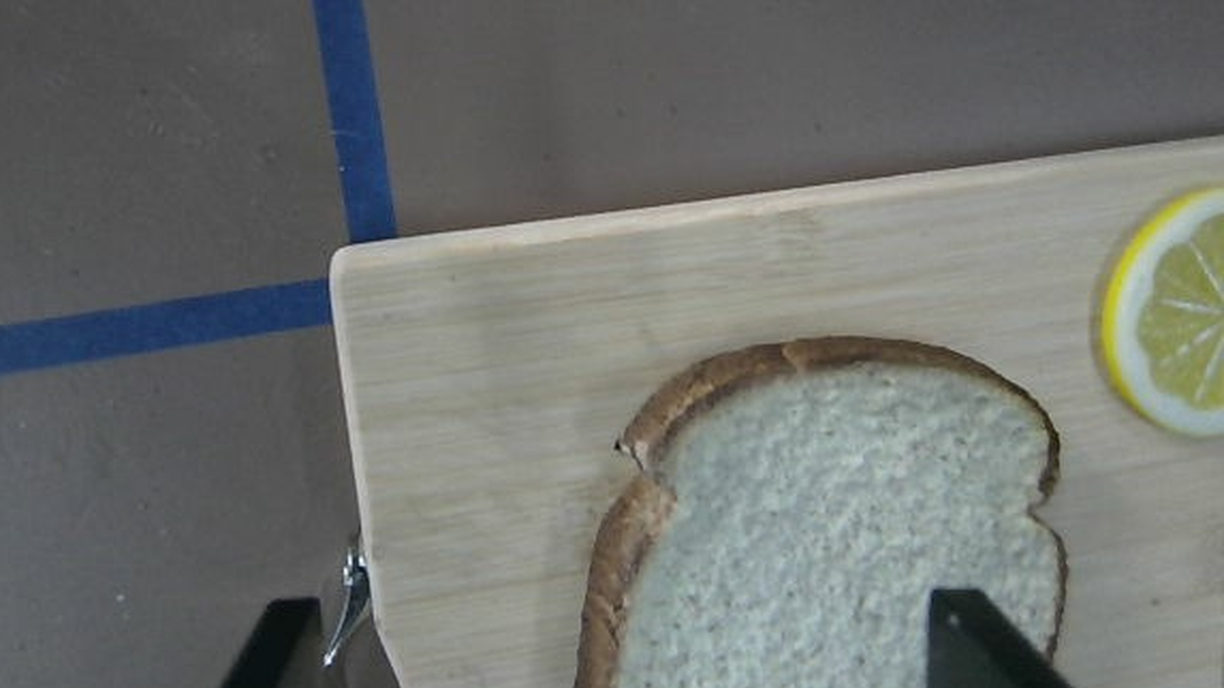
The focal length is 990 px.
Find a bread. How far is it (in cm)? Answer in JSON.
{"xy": [827, 479], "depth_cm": 20.5}
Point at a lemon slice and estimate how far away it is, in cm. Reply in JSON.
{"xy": [1165, 298], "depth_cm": 22.1}
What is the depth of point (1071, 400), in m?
0.23
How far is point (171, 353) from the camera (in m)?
0.20
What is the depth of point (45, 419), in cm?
20.1
